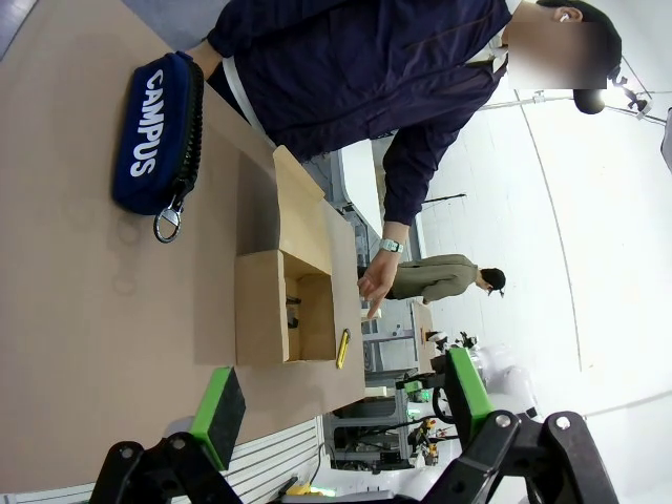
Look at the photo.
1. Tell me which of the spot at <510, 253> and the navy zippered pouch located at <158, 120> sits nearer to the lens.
The navy zippered pouch located at <158, 120>
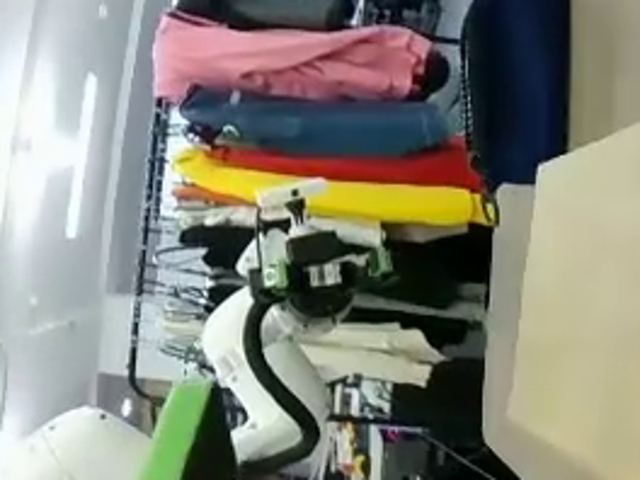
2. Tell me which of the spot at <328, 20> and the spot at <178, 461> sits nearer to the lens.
The spot at <178, 461>
